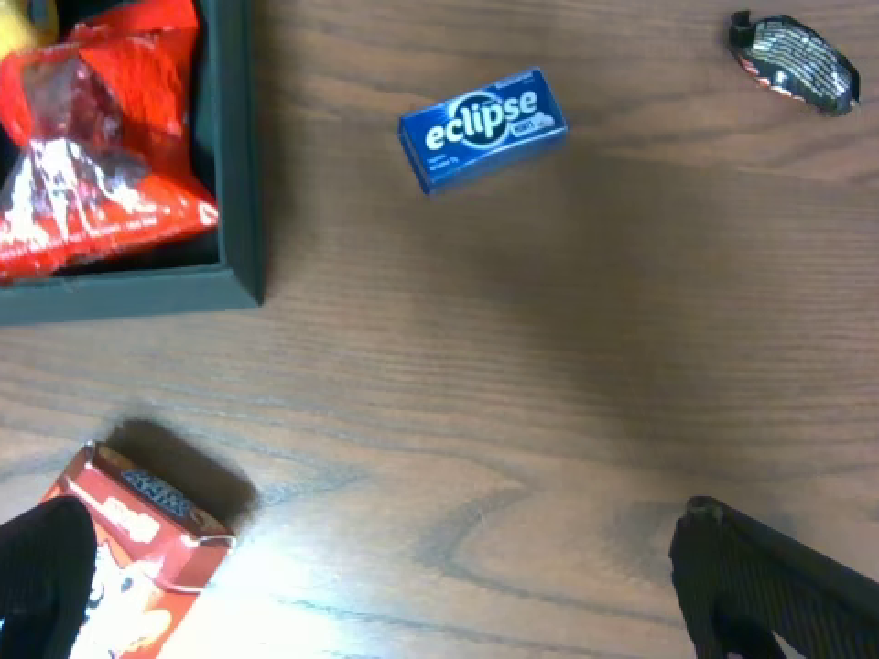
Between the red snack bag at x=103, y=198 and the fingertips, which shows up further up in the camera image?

The red snack bag at x=103, y=198.

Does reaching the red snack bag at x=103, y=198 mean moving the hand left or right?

Left.

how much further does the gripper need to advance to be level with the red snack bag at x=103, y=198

Roughly 16.2 centimeters.

